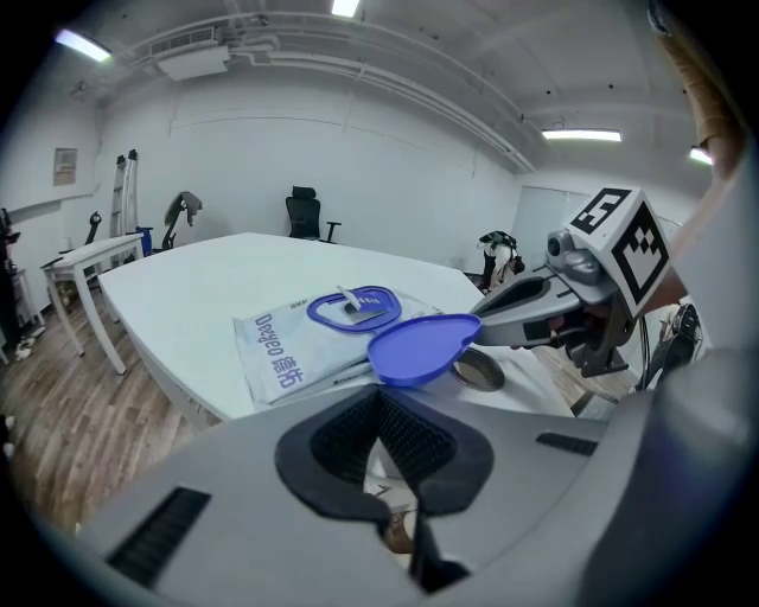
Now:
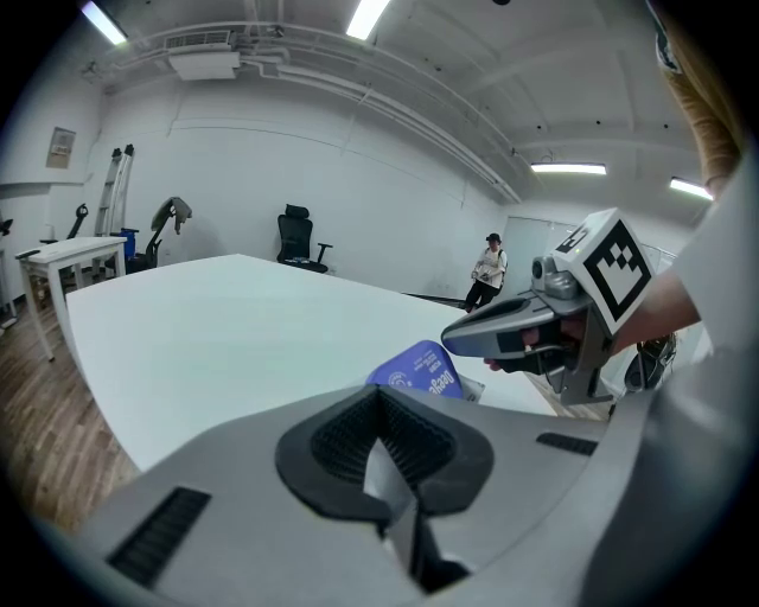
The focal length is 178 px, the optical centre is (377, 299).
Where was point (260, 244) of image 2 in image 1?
[270, 227]
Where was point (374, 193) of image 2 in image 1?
[379, 168]
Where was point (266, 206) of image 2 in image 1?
[272, 190]
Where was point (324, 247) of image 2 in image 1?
[333, 225]
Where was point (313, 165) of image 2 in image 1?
[315, 145]
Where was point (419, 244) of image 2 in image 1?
[429, 217]
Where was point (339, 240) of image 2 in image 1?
[348, 217]
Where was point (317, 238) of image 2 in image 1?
[325, 217]
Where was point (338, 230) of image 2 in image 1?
[347, 209]
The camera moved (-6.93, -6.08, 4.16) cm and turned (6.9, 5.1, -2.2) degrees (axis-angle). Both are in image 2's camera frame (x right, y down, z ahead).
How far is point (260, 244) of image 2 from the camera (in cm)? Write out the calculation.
In image 1: (270, 227)
Lens distortion: too large to triangulate
Depth: about 219.1 cm
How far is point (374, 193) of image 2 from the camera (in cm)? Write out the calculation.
In image 1: (379, 168)
Lens distortion: too large to triangulate
Depth: about 255.2 cm
